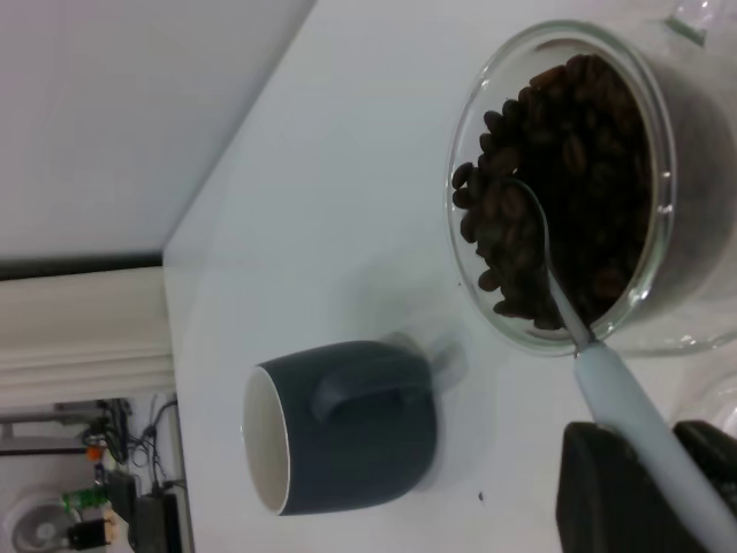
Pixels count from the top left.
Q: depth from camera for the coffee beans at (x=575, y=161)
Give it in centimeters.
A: 19.6 cm
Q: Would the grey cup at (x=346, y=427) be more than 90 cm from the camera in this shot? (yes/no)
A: No
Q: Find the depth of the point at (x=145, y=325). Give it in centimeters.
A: 96.3 cm
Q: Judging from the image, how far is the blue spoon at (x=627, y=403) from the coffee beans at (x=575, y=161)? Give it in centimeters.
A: 8.7 cm
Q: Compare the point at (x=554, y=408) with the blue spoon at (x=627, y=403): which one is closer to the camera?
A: The blue spoon at (x=627, y=403)
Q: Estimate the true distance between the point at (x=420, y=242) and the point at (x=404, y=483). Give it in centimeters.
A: 13.3 cm
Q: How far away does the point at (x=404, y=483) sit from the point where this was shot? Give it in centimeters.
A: 38.5 cm
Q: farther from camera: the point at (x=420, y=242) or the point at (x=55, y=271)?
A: The point at (x=55, y=271)
